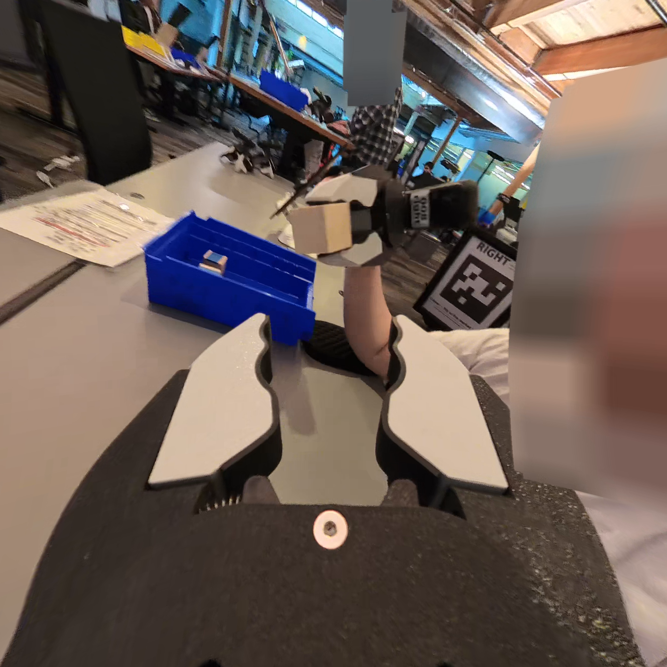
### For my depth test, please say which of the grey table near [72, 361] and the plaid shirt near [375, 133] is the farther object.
the plaid shirt

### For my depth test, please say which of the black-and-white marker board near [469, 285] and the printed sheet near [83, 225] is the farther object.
the black-and-white marker board

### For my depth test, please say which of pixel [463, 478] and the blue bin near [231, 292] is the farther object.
the blue bin near [231, 292]

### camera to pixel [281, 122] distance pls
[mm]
1673 mm

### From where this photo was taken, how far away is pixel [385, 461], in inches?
3.0 in

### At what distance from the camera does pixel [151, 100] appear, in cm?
410.9 cm

